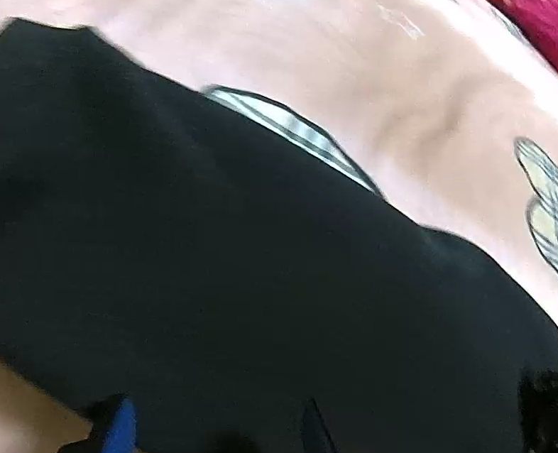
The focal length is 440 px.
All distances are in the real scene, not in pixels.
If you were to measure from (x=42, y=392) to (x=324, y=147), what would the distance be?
0.744 feet

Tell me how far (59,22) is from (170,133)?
0.145 meters

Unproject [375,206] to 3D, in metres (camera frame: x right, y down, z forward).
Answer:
(0.050, -0.011, 0.223)

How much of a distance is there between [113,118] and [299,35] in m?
0.233

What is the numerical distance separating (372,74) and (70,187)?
0.302 m

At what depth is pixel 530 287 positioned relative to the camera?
0.329 metres

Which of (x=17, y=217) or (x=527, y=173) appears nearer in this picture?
(x=17, y=217)

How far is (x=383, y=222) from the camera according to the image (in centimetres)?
21.9

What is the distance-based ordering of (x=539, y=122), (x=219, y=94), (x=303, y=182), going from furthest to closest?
(x=539, y=122), (x=219, y=94), (x=303, y=182)

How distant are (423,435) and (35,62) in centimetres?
24.9

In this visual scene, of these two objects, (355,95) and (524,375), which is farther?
(355,95)

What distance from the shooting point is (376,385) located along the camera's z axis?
178 mm

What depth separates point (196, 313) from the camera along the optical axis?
0.515ft

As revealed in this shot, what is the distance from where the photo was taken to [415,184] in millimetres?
322

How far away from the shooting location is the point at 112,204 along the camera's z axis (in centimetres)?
16.1

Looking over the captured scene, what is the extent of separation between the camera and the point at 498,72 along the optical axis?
1.871 ft

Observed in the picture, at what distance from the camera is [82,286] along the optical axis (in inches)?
5.62

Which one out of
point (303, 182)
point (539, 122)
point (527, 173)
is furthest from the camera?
point (539, 122)

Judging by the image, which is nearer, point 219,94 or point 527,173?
point 219,94

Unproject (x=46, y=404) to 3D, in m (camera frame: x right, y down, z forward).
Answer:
(-0.087, 0.066, 0.138)

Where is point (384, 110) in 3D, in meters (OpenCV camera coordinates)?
(0.090, -0.099, 0.355)

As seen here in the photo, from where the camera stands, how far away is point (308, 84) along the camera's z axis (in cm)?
32.2

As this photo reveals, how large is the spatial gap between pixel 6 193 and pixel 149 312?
73mm
